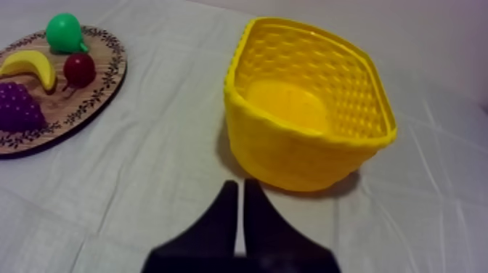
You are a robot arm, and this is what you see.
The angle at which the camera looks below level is 48 deg.
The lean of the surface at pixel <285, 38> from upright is 5 deg.
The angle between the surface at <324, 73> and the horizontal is 77 deg.
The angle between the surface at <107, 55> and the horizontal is 6 deg.
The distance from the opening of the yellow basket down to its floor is 10 cm.
